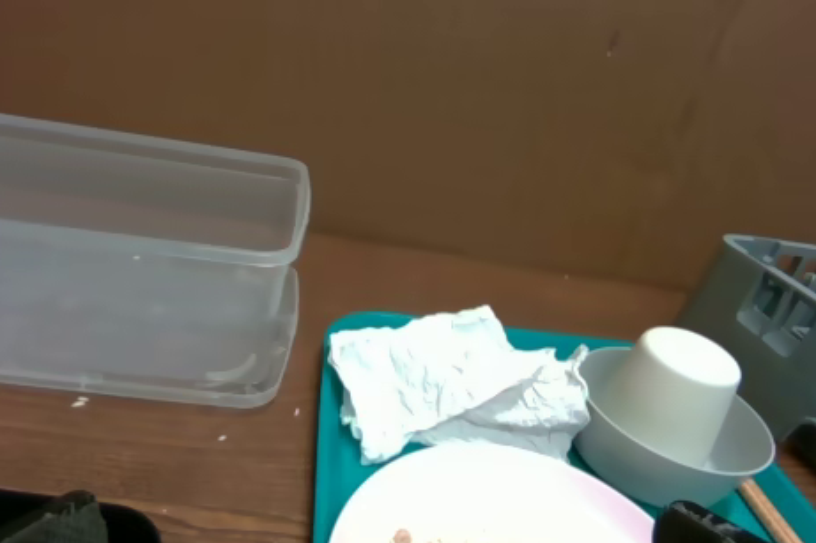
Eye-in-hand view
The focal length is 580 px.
Would the cup be on the left or right hand side of a person looking over the camera's shoulder?
right
Swiping the cup away from the gripper: left or right, from the camera's view?
right
